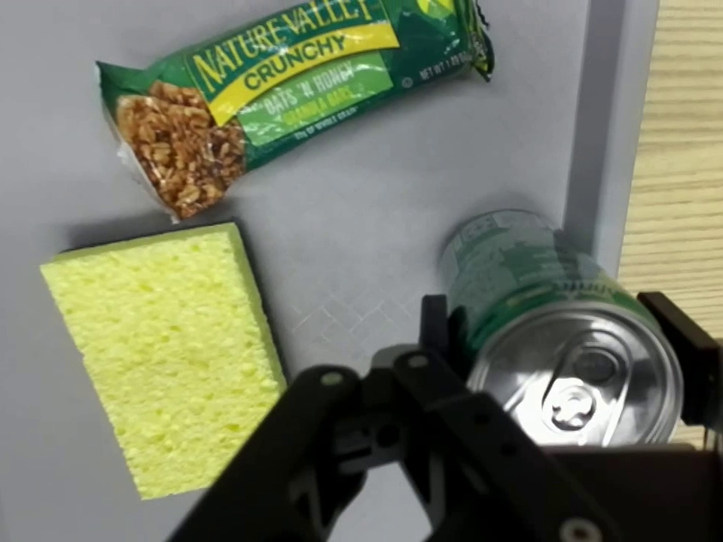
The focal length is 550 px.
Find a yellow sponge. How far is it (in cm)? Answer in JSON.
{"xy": [171, 361], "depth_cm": 21.6}
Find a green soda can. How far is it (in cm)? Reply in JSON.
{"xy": [510, 264], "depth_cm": 15.8}
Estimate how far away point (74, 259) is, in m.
0.200
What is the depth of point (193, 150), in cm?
18.9
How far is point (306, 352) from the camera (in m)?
0.240
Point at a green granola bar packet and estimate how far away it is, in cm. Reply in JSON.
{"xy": [296, 83], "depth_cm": 18.1}
